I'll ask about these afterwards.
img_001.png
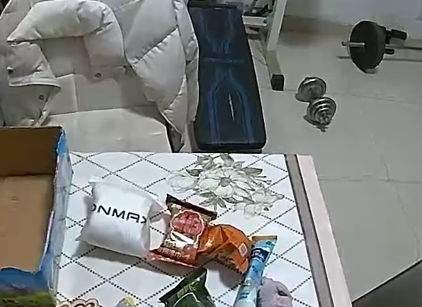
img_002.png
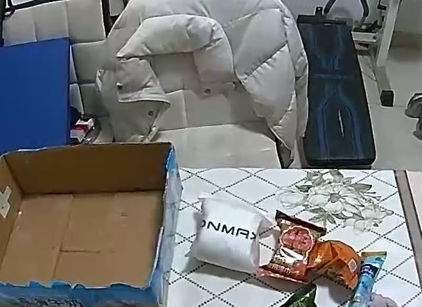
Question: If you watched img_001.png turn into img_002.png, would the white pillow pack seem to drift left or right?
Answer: right

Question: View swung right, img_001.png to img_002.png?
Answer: no

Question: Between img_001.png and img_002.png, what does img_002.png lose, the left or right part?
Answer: right

